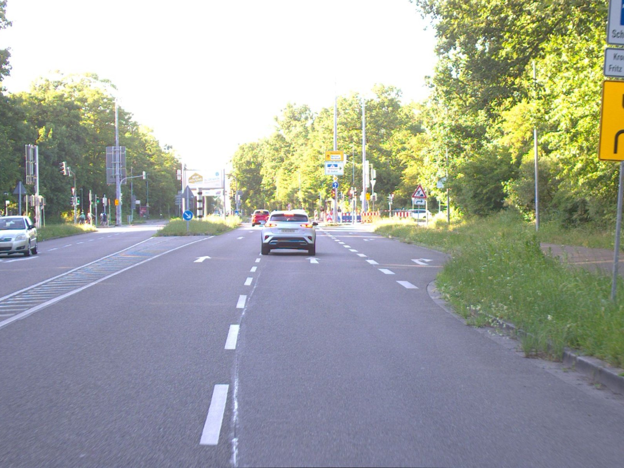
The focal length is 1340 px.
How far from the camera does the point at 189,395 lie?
1086 cm

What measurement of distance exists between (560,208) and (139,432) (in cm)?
4790

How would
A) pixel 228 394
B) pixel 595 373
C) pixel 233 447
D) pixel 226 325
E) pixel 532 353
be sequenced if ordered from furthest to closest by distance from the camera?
1. pixel 226 325
2. pixel 532 353
3. pixel 595 373
4. pixel 228 394
5. pixel 233 447

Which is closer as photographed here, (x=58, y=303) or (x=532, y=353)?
(x=532, y=353)

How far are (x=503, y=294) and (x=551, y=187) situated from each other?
43018 mm

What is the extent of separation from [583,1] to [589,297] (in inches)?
754

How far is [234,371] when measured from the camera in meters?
12.5

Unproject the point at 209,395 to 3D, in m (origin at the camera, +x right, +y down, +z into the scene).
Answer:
(-0.83, 1.29, 10.79)

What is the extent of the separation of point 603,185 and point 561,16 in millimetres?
14716

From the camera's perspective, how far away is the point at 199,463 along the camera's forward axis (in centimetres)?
792

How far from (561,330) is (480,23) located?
77.5 ft

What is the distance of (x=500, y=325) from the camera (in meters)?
17.9

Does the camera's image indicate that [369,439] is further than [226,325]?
No

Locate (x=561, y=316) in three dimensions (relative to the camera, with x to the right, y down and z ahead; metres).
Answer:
(2.70, 0.88, 14.43)

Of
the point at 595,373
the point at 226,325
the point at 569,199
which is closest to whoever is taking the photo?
the point at 595,373

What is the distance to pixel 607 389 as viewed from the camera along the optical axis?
11704 mm

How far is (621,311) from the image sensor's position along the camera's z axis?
13.1 metres

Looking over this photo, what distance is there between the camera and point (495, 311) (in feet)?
59.3

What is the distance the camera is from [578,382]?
1215 cm

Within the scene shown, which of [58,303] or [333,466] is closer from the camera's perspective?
[333,466]

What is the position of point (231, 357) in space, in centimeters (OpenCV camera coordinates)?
(-82, 125, 1363)

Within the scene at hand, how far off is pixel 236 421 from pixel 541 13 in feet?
91.5

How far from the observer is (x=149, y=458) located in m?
8.05
